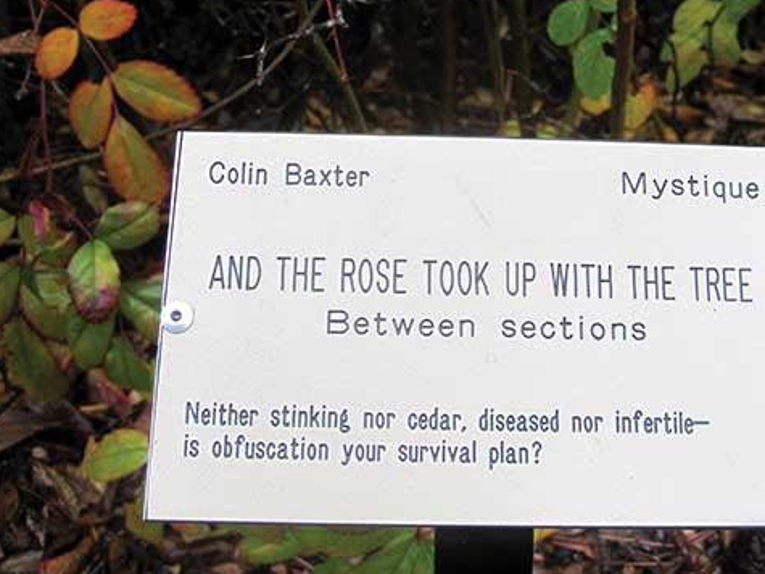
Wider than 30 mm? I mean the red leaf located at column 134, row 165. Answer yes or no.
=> No.
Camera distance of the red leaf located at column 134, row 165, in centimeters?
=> 58.7 cm.
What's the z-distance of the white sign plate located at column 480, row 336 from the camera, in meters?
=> 0.476 m.
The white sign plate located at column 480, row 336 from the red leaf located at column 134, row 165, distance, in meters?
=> 0.164 m.
